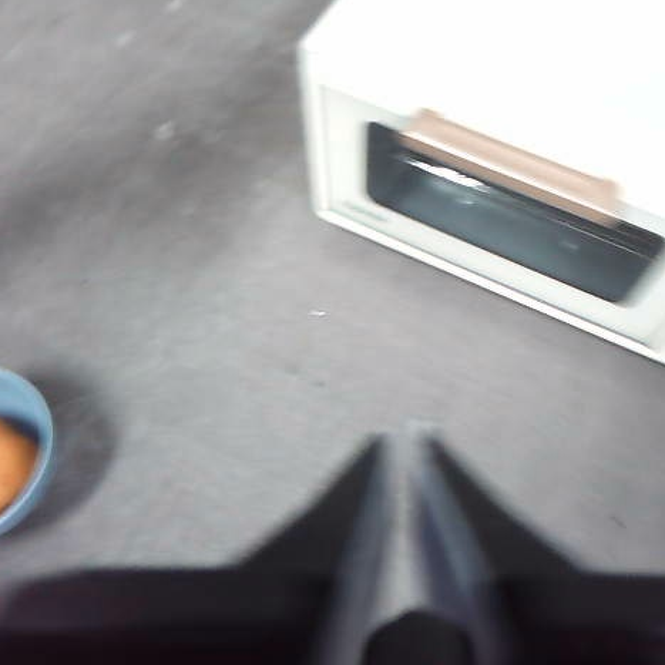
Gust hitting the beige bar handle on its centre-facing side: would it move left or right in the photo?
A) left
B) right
B

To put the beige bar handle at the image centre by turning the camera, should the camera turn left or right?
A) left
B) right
B

